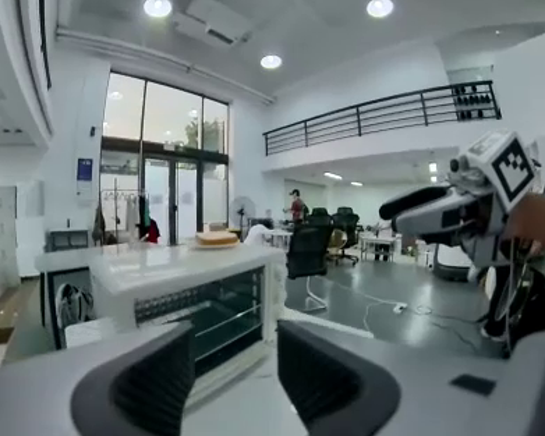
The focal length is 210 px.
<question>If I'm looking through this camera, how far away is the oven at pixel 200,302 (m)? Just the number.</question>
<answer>0.595</answer>
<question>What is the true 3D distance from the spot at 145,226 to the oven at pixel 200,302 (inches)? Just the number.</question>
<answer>159.3</answer>
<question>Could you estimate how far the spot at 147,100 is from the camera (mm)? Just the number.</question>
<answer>4076</answer>
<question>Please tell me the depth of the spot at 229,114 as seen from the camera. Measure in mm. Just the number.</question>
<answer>5823</answer>
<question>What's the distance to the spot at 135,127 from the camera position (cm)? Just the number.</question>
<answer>393.0</answer>
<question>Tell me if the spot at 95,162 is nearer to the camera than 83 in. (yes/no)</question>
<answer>no</answer>
